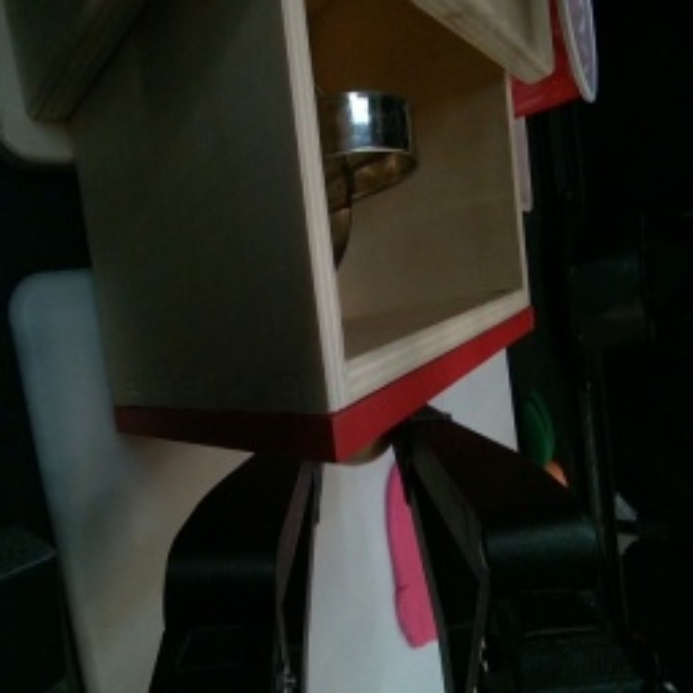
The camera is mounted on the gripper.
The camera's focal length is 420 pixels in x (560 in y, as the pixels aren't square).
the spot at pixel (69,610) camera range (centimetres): 10.5
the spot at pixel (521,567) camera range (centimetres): 7.1
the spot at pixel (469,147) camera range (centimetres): 13.8
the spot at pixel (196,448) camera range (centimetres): 13.3
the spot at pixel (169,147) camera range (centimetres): 8.1
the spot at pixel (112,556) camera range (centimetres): 11.3
